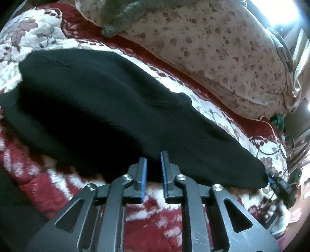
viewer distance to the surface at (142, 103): 0.141 metres.
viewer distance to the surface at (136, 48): 0.343 metres.
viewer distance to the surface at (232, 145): 0.218 metres.
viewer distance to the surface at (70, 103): 0.084 metres.
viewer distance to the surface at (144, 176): 0.079 metres.
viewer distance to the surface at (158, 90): 0.163 metres.
